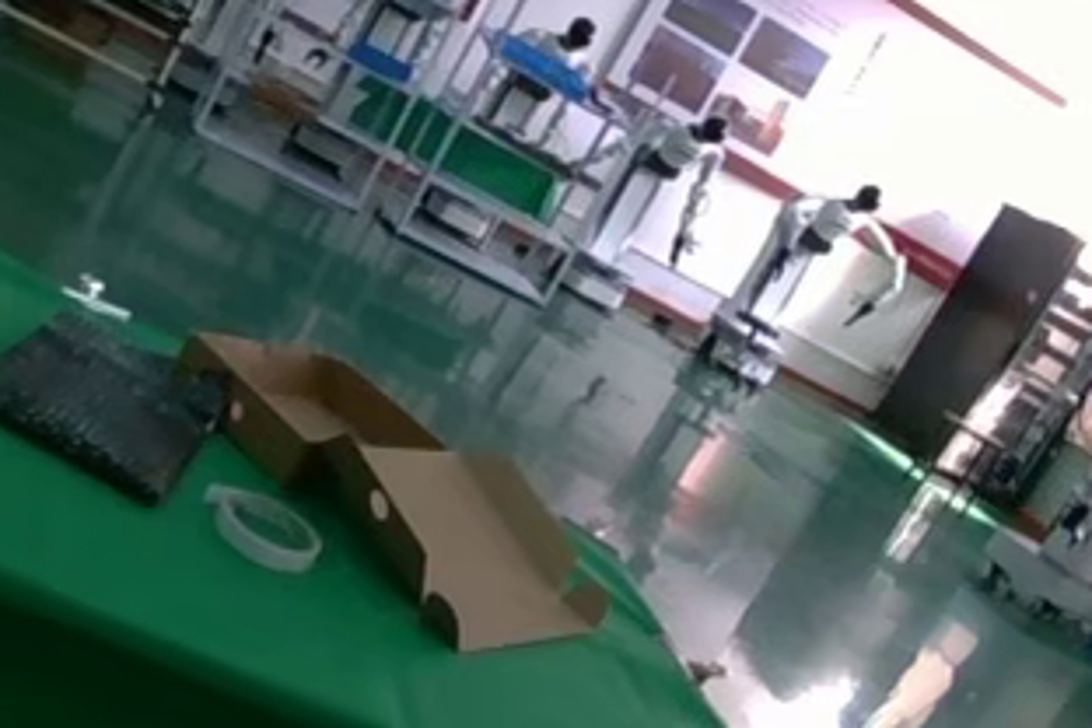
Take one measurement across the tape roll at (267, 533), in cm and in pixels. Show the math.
Actual size ≈ 8.8 cm
Edge pixels: (215, 506), (316, 557)
Size in pixels = √((316 − 215)² + (557 − 506)²) = 113 px
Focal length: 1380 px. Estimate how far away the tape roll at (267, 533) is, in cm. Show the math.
Distance = focal length × actual size / size in pixels = 1380 × 8.8 / 113 = 107.5 cm
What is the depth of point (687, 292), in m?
7.965
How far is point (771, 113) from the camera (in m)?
8.119
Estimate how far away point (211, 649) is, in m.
0.883
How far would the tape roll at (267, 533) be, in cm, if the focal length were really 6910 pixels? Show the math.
Distance = focal length × actual size / size in pixels = 6910 × 8.8 / 113 = 538.1 cm
